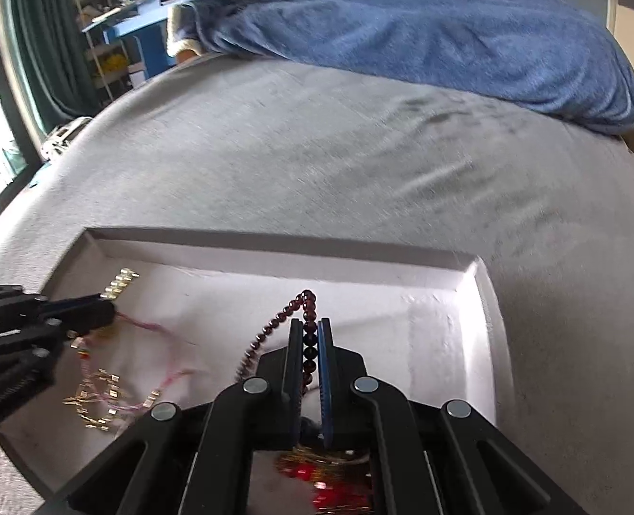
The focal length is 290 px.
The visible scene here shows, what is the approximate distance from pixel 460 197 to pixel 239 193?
20.8cm

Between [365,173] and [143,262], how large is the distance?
0.702ft

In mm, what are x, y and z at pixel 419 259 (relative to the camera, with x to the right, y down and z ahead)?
(58, 1, 160)

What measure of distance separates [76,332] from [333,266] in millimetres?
159

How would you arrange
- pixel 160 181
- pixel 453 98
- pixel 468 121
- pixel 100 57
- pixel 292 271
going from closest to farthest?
pixel 292 271 < pixel 160 181 < pixel 468 121 < pixel 453 98 < pixel 100 57

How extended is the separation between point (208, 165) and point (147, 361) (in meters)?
0.220

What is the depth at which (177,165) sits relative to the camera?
0.304 meters

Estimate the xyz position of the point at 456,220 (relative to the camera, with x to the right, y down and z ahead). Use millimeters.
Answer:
(120, -32, 231)

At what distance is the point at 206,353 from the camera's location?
156mm

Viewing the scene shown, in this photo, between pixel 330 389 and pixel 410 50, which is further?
pixel 410 50

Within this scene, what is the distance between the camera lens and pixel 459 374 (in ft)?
0.458

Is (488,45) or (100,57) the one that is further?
(100,57)

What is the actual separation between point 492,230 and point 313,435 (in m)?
0.212

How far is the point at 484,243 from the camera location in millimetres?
213

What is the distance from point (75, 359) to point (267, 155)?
0.880 ft

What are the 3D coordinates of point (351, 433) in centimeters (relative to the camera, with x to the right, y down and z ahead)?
(0.9, 4.2, 6.1)

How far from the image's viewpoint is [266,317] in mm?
171

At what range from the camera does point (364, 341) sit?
0.519 ft

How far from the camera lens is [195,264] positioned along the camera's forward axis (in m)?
0.193

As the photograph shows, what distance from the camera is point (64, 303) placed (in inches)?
4.89

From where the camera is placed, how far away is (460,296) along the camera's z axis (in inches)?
6.35

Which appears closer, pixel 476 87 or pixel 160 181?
pixel 160 181

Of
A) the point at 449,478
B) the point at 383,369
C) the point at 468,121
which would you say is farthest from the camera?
the point at 468,121
